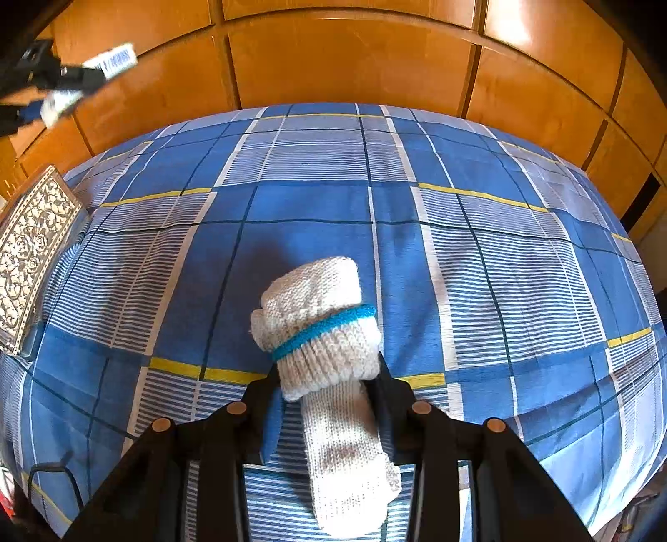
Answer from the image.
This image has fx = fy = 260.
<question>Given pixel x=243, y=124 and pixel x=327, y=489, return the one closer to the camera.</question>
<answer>Pixel x=327, y=489 sits closer.</answer>
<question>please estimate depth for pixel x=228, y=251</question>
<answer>Roughly 0.164 m from the viewpoint.</answer>
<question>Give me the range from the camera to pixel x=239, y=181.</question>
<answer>0.205 m, roughly.</answer>
